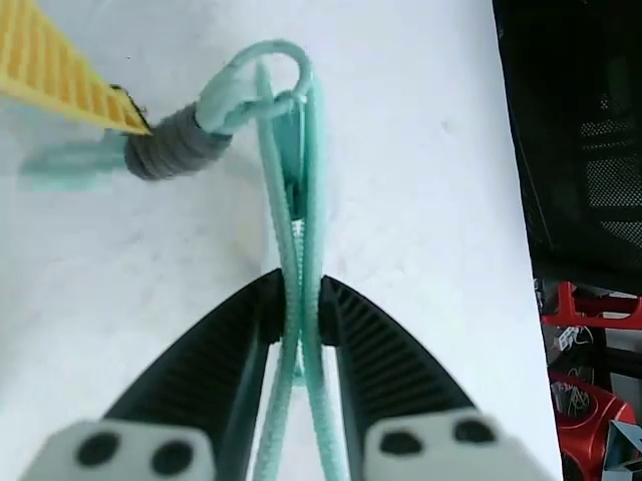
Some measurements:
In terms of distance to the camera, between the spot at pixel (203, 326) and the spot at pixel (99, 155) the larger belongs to the spot at pixel (99, 155).
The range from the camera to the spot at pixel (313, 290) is 14.3 centimetres.
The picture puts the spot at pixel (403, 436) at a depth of 8.0 centimetres.
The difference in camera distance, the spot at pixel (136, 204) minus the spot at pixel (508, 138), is -21.6 centimetres.
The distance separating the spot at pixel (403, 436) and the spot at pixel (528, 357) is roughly 44.6 centimetres.
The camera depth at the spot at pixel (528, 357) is 47.3 centimetres.
